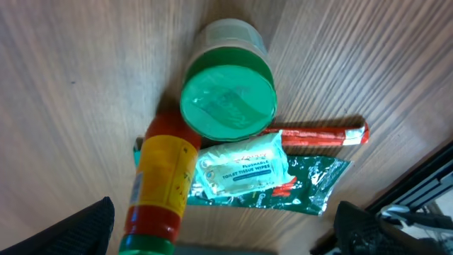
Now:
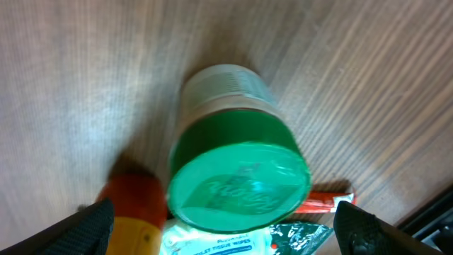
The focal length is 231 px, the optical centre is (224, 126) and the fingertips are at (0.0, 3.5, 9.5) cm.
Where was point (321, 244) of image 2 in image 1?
[338, 178]
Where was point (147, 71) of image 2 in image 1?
[179, 22]
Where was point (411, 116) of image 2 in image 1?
[420, 47]
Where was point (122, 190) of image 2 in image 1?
[166, 119]
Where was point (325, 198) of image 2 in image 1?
[337, 131]
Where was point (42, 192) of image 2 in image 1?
[112, 126]
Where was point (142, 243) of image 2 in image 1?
[182, 153]
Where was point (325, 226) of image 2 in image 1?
[340, 159]
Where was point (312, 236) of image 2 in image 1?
[329, 169]
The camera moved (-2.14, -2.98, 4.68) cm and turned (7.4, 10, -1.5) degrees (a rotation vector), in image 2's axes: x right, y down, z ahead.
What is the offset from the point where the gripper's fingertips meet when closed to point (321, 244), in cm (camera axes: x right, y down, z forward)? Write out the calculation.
Match in image 1: (338, 178)
Lens distortion: small
With the camera's turn undone = (338, 178) rotated by (-7.4, -10, 1.5) degrees = (293, 208)
Disparity in y = 208 - 244 = -36 px
Pixels from centre = 208 - 126 = 82 px
Depth = (focal length * move down - pixels from centre * move ahead) / disparity = (231 * (-2.98) - 82 * 4.68) / (-36) = (-688.38 - 383.76) / (-36) = -1072.14 / (-36) = 29.8 cm
Right of the camera ~ 12.7 cm
Down from the camera ~ 15.5 cm
Offset = (right, down, depth) - fingertips = (12.7, 15.5, 29.8) - (0.0, 3.5, 9.5) = (12.7, 12.0, 20.3) cm
If I closed now, would that point be between the fingertips? no
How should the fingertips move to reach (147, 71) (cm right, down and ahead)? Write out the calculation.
Match in image 1: (179, 22)
Lens distortion: small
With the camera's turn undone = (179, 22) rotated by (-7.4, -10, 1.5) degrees = (141, 50)
Disparity in y = 50 - 71 = -21 px
Pixels from centre = 50 - 126 = -76 px
Depth = (focal length * move down - pixels from centre * move ahead) / disparity = (231 * (-2.98) - (-76) * 4.68) / (-21) = (-688.38 - (-355.68)) / (-21) = -332.7 / (-21) = 15.8 cm
Right of the camera = (x - centre x) * depth / focal length = (147 - 224) * 15.8 / 231 = -5.3 cm
Down from the camera = (y - centre y) * depth / focal length = (71 - 126) * 15.8 / 231 = -3.8 cm
Offset = (right, down, depth) - fingertips = (-5.3, -3.8, 15.8) - (0.0, 3.5, 9.5) = (-5.3, -7.3, 6.3) cm
If I closed now, would that point be between the fingertips? no
